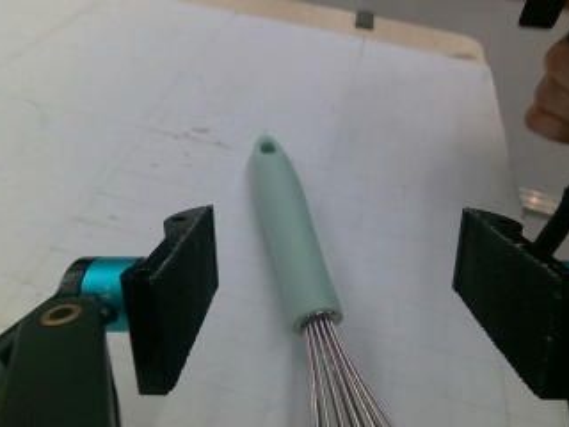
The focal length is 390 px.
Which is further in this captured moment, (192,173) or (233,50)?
(233,50)

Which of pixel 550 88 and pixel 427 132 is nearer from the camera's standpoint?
pixel 550 88

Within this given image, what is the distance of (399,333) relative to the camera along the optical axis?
16.9cm

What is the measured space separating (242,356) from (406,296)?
8.2 cm

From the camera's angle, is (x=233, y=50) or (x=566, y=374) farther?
(x=233, y=50)

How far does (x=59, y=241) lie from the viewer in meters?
0.187

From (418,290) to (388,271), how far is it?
0.056 feet

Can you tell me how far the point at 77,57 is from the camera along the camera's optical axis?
0.308 metres

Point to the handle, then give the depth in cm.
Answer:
(290,237), 17.3 cm

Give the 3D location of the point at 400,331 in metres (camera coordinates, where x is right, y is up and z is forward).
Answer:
(0.052, -0.053, 0.170)

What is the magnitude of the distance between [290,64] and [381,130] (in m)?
0.109

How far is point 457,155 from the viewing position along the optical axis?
0.877 ft

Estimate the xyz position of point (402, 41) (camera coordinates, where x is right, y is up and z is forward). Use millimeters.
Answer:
(123, 178, 393)

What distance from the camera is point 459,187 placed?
24.3 cm

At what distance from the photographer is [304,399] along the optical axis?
14.7 centimetres

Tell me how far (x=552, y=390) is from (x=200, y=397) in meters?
0.117

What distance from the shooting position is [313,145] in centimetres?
25.9

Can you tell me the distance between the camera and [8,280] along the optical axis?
0.560ft
